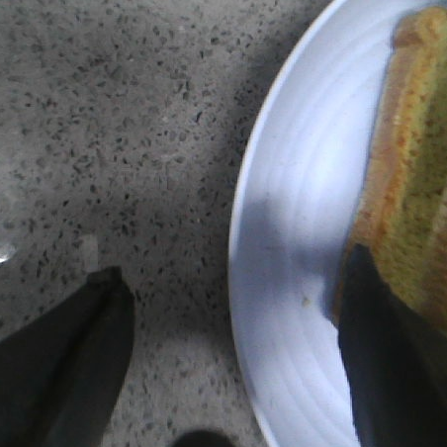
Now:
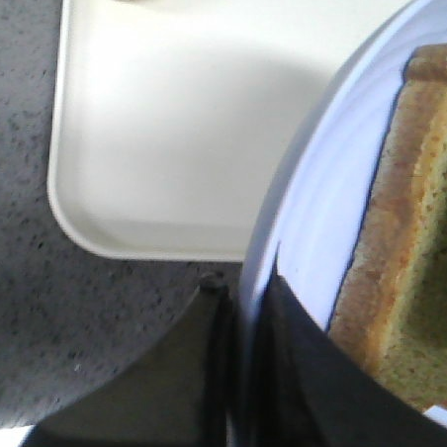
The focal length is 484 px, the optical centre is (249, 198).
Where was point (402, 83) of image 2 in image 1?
moved
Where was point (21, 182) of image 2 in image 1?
out of view
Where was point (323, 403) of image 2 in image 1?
on the gripper
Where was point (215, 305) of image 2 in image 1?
on the gripper
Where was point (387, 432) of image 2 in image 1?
on the gripper
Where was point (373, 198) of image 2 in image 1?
moved
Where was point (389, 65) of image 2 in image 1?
moved
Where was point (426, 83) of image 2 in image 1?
moved
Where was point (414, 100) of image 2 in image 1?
moved
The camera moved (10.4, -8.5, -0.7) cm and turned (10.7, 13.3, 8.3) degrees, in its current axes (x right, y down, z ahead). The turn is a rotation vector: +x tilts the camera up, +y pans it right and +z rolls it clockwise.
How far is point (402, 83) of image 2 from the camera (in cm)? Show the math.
Match in image 1: it moved, so can't triangulate
Depth ≈ 16.4 cm
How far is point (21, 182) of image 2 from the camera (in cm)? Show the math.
Match in image 1: out of view, so can't triangulate
Depth ≈ 22.8 cm
